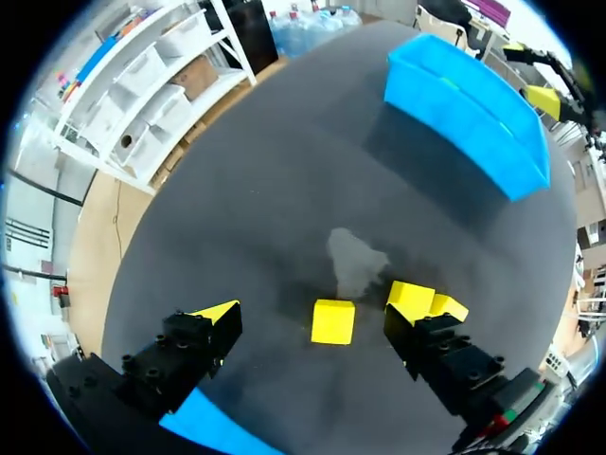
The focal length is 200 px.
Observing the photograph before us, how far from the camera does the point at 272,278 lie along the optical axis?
176 millimetres

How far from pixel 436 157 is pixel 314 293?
19.6cm

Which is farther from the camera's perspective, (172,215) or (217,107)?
(217,107)

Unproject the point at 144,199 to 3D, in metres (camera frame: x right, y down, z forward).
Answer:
(-1.227, -0.235, 1.061)

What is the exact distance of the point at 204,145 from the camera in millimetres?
214

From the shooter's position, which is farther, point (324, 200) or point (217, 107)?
point (217, 107)

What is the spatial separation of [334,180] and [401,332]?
145mm

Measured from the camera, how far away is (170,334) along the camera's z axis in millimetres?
62

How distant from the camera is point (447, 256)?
16.2 cm

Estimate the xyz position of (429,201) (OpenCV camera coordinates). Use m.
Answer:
(0.118, -0.030, 0.175)

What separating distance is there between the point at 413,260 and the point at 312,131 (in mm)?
170

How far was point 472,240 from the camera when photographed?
16.2 centimetres

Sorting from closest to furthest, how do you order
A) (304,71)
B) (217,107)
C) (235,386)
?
(235,386) < (304,71) < (217,107)

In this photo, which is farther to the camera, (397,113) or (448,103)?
(397,113)

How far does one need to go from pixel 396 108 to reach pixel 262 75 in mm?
1500

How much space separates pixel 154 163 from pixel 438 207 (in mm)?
1449

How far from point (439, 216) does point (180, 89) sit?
4.478 feet

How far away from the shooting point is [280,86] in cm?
22.4

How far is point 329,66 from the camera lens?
228 millimetres

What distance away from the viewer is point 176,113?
0.85 m

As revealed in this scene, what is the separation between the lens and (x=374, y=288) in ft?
0.54

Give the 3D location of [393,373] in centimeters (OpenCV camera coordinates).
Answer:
(7.9, 13.8, 14.7)

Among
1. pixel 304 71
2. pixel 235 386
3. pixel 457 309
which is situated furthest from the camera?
pixel 304 71
